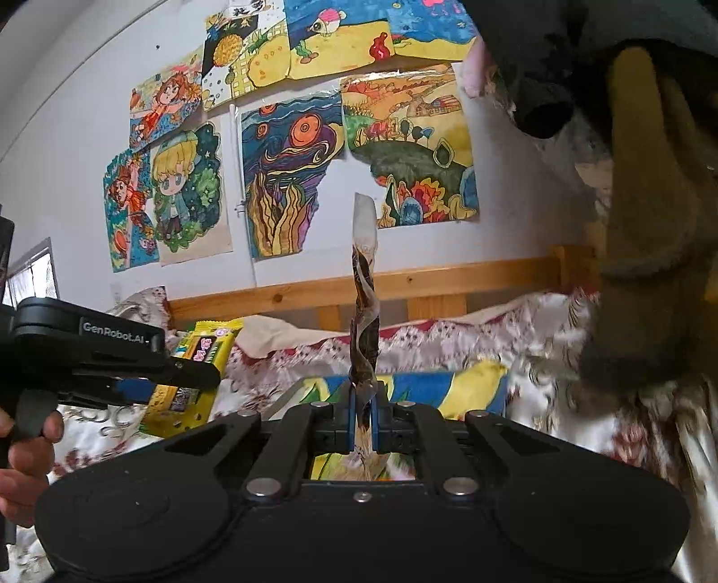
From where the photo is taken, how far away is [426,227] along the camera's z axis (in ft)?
2.27

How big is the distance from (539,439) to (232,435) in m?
0.08

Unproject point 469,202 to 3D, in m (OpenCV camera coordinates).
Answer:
(0.223, -0.228, 0.662)

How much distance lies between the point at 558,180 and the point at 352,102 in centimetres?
48.5

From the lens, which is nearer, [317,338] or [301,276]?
[317,338]

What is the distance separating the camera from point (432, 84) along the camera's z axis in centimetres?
60.8

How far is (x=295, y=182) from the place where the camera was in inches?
28.24

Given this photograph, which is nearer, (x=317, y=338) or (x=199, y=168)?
(x=317, y=338)

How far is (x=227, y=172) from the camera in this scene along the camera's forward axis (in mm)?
737

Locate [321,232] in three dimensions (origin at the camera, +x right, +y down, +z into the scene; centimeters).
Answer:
(-9.5, -17.2, 73.6)

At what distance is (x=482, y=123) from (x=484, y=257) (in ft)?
0.98

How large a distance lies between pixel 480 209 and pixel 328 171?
340 millimetres

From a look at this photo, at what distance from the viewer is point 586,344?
285 millimetres

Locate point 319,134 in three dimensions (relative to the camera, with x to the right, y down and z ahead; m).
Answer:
(-0.100, -0.396, 0.681)

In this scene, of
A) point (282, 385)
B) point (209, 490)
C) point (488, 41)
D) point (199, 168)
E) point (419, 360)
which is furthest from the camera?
point (199, 168)

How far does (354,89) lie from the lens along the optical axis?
64.1 centimetres

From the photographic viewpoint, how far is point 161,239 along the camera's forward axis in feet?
2.67

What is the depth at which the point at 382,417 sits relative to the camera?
9.7 centimetres

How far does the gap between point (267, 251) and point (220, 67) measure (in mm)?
536

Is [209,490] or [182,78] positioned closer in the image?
[209,490]

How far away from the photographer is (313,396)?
577mm

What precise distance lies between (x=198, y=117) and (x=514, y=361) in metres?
0.92

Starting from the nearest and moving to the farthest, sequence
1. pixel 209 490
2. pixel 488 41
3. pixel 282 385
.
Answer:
pixel 209 490 → pixel 488 41 → pixel 282 385
